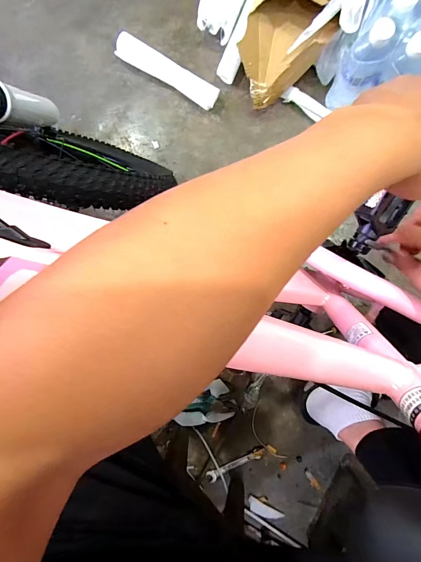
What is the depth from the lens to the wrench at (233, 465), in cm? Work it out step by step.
Opposite edges: (206, 479), (264, 450)
Actual span parallel to the image plane ~ 14.9 cm
Span in the image = sqrt((264 - 206)**2 + (479 - 450)**2) = 65 px
Focal length ~ 300 px
Distance from the camera = focal length * actual span / span in the image = 300 * 14.9 / 65 = 68.8 cm
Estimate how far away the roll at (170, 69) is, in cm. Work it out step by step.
Opposite edges: (116, 41), (216, 101)
Actual span parallel to the image plane ~ 27.1 cm
Span in the image = sqrt((216 - 116)**2 + (101 - 41)**2) = 117 px
Distance from the camera = focal length * actual span / span in the image = 300 * 27.1 / 117 = 69.5 cm
